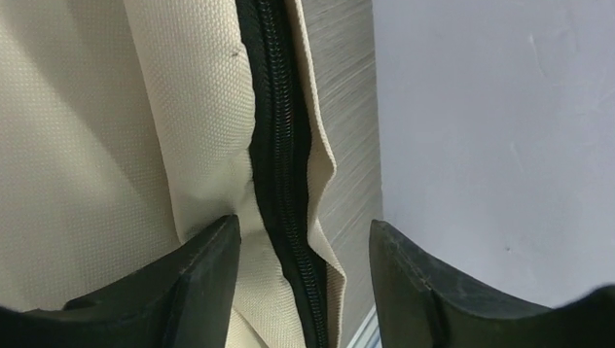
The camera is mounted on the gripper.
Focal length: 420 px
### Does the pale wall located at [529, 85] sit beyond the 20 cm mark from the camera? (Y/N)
Y

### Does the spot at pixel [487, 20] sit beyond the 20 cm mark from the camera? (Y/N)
Y

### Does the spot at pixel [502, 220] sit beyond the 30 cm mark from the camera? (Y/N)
Y

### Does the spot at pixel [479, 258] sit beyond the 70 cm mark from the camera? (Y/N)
N

